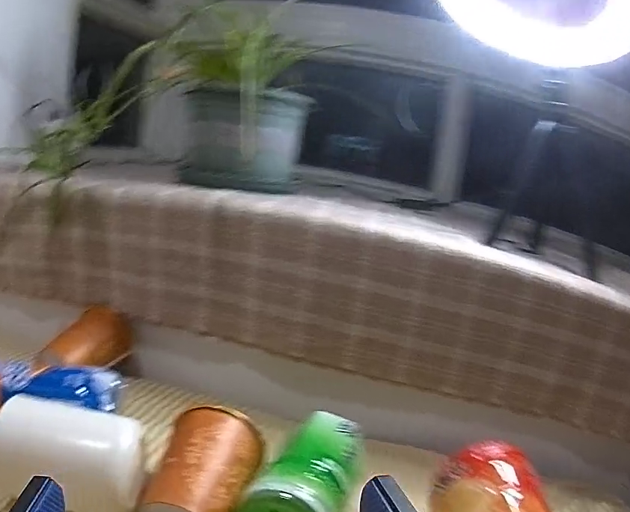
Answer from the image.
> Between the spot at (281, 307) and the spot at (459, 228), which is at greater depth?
That's the spot at (459, 228).
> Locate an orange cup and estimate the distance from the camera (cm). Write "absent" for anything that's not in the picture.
(203, 486), 24 cm
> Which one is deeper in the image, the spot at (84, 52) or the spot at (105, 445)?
Probably the spot at (84, 52).
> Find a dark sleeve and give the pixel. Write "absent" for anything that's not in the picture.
absent
